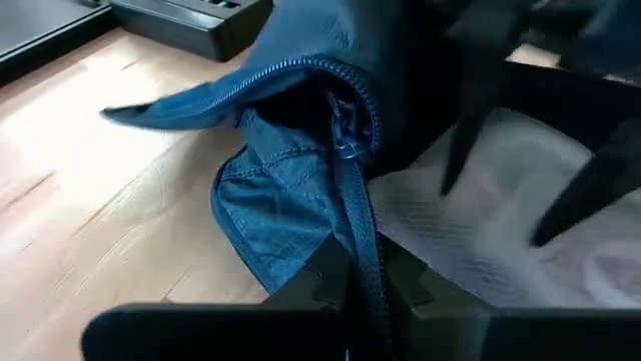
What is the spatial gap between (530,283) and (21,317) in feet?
0.93

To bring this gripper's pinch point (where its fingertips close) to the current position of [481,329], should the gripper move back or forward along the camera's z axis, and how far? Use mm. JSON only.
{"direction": "back", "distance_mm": 72}

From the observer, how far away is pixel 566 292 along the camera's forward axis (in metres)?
0.16

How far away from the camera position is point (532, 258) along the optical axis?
0.17m

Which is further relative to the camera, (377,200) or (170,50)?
(170,50)

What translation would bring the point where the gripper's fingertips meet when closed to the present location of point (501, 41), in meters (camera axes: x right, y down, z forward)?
(0.066, -0.079, 0.027)

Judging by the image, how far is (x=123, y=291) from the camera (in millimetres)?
196

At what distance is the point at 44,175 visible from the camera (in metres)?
0.26

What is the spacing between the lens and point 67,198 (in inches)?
9.50

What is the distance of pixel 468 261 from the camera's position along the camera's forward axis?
172 millimetres

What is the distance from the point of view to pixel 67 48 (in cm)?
37.2

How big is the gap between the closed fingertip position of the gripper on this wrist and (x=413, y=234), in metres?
0.08

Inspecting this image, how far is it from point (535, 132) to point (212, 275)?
224 mm

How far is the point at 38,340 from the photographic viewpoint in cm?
17.9

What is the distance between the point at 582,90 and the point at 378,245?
0.21m

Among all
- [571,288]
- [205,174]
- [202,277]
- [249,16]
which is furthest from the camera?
[249,16]

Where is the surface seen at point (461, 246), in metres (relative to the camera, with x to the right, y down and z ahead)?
(0.076, 0.034, 0.176)

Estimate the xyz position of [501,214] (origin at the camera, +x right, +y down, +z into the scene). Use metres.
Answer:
(0.102, 0.017, 0.184)

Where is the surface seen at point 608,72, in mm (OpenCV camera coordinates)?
(117, -45, 131)

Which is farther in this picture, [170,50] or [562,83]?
[170,50]

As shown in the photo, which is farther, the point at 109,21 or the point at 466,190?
the point at 109,21

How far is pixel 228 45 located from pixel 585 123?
1.066ft

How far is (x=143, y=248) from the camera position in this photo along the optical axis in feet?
0.70

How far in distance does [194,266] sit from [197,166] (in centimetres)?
8.6

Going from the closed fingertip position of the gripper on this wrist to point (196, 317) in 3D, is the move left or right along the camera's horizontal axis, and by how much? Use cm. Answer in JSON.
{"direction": "left", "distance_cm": 2.3}

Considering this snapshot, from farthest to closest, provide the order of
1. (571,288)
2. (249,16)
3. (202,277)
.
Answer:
(249,16)
(202,277)
(571,288)

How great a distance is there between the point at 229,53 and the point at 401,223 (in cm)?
27.5
